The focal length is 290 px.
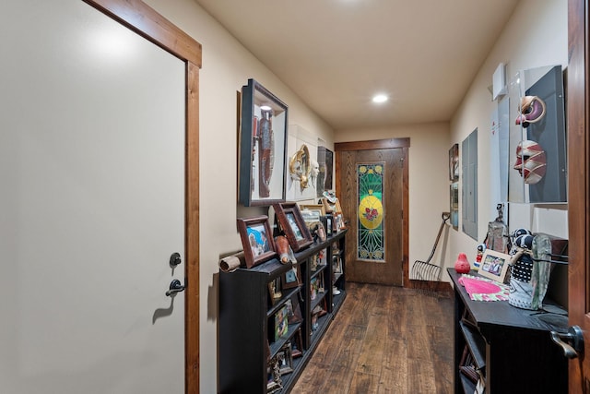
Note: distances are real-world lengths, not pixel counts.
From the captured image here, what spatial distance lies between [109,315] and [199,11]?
1.56m

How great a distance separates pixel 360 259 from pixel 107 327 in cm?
386

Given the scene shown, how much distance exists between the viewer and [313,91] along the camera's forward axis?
2.98 metres

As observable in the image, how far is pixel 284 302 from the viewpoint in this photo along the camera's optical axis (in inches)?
79.7

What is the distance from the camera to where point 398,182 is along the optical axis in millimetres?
4312

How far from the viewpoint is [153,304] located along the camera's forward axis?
1.30m

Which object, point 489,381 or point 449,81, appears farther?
point 449,81

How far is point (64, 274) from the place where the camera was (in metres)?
0.96

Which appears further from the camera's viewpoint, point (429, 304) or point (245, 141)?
point (429, 304)

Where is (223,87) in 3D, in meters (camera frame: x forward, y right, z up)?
(1.83, -0.44, 0.68)

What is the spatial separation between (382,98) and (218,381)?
9.62 feet

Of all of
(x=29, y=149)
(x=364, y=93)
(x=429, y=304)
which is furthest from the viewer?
(x=429, y=304)

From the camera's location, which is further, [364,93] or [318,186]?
[318,186]

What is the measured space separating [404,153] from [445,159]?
556mm

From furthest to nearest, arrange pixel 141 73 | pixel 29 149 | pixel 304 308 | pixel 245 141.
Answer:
pixel 304 308 > pixel 245 141 > pixel 141 73 > pixel 29 149

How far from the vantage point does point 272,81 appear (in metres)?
2.52

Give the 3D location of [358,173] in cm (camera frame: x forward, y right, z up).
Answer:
(452, 97, 37)

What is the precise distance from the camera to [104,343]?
1.08 metres

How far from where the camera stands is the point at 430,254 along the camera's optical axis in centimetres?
415

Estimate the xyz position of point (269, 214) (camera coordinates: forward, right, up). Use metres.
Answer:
(2.41, -0.21, -0.14)

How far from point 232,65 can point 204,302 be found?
1482mm

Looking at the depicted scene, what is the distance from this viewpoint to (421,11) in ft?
5.38

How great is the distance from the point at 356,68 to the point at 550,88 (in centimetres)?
146
